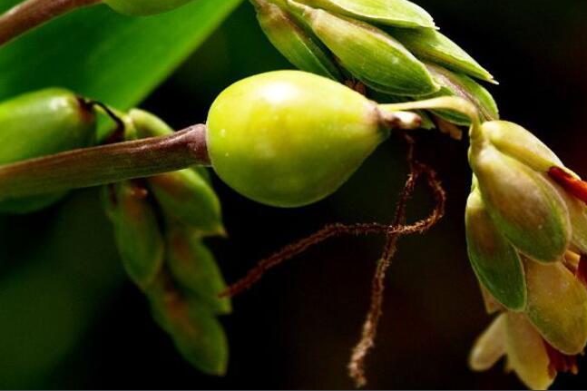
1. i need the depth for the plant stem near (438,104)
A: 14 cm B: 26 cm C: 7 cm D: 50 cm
C
